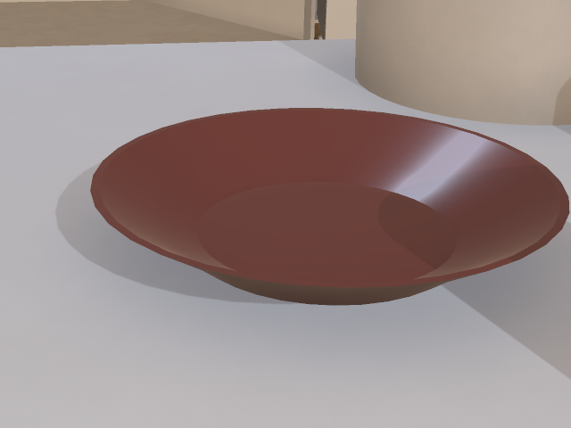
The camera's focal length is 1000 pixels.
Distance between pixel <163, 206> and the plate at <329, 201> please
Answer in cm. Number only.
6.5

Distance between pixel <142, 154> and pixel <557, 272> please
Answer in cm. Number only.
15.8

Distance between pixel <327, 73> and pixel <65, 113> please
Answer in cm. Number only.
15.7

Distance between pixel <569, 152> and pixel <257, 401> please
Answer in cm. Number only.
24.6

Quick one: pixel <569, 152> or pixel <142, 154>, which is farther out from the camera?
pixel <569, 152>

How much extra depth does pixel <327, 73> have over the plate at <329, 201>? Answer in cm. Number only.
18.4

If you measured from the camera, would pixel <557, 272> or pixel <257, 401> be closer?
pixel <257, 401>

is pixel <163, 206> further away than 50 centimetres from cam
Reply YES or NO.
NO

